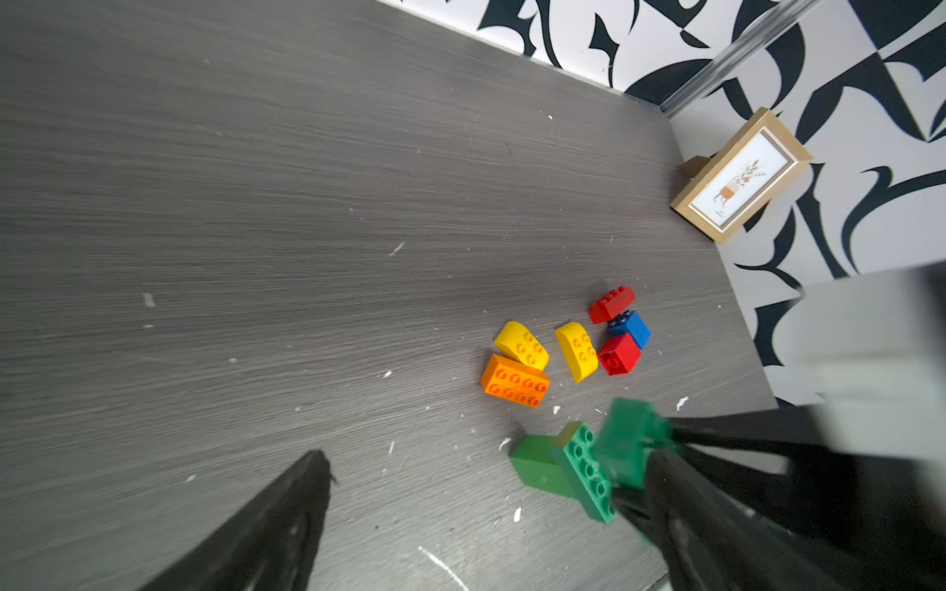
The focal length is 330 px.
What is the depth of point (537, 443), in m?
0.318
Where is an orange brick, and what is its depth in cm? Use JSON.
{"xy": [510, 380], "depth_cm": 32.5}
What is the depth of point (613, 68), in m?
0.663
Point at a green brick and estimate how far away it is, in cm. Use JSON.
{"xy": [540, 473], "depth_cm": 29.4}
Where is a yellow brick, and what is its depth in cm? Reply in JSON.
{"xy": [517, 343], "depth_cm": 35.3}
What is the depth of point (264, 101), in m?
0.325
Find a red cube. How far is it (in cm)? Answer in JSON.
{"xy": [619, 355], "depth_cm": 40.3}
